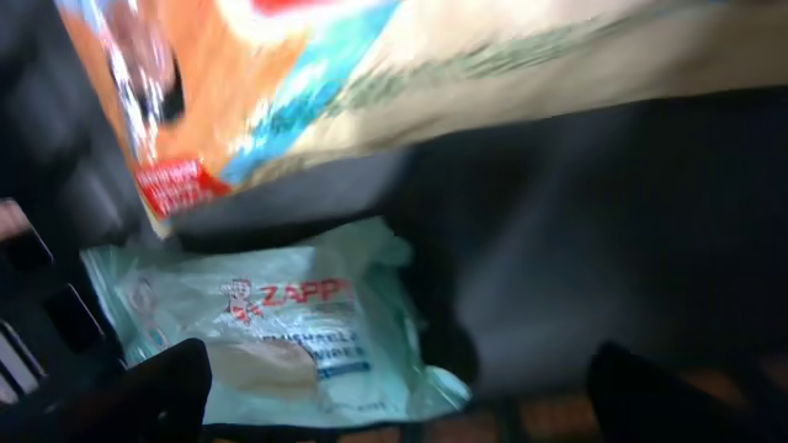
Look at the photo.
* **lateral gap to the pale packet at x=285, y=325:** 3.5 cm left
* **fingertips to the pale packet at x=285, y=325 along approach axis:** 3.0 cm
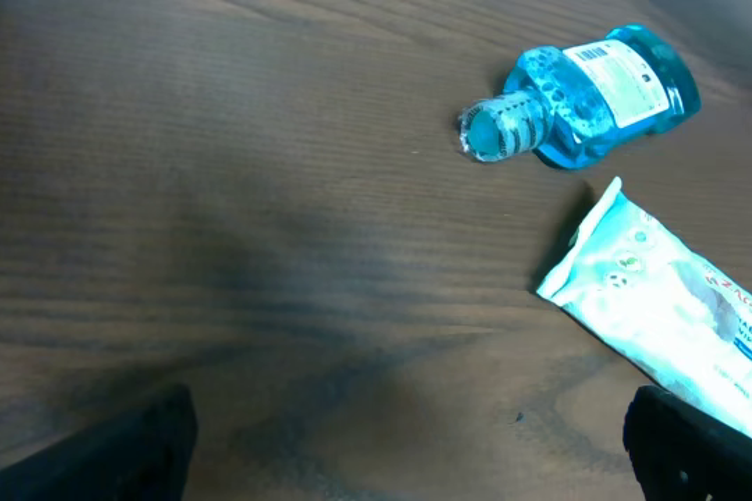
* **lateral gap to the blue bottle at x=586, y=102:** 9.8 cm right
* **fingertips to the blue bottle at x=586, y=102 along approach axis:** 18.4 cm
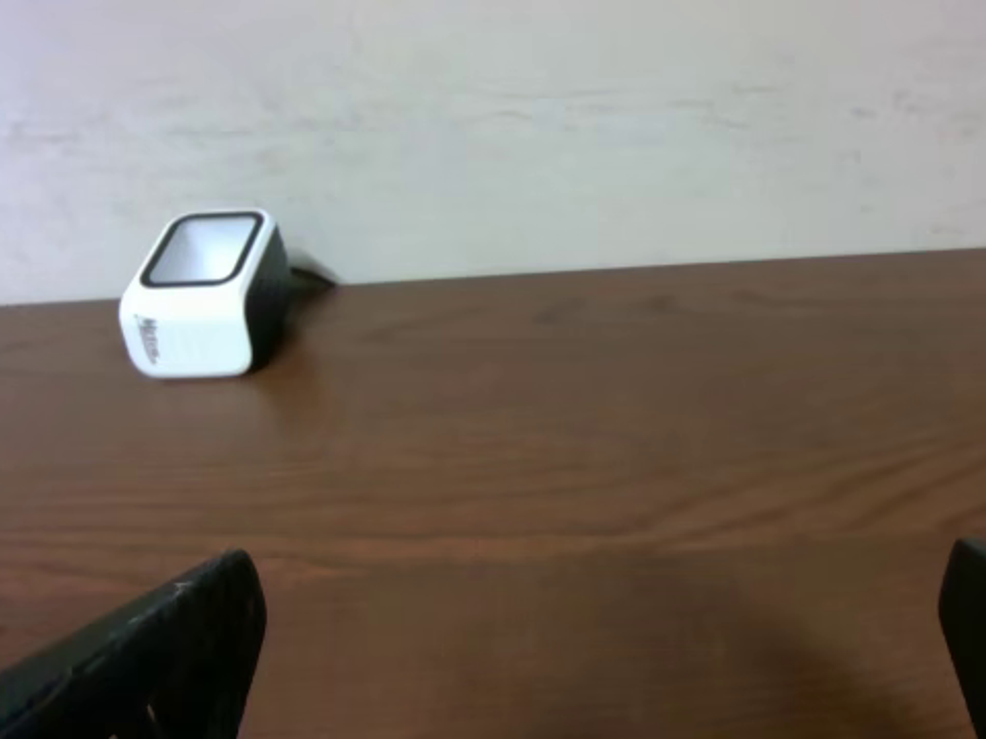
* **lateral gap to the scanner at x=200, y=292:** 26.6 cm left
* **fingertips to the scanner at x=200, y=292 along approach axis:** 35.2 cm
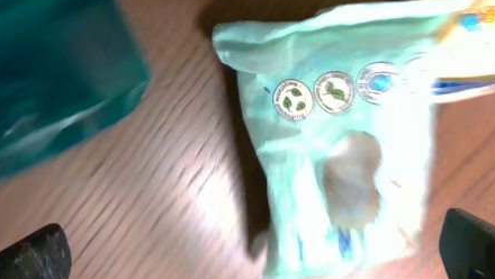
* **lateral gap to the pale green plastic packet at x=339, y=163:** 3.5 cm right
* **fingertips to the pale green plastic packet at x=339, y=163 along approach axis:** 4.6 cm
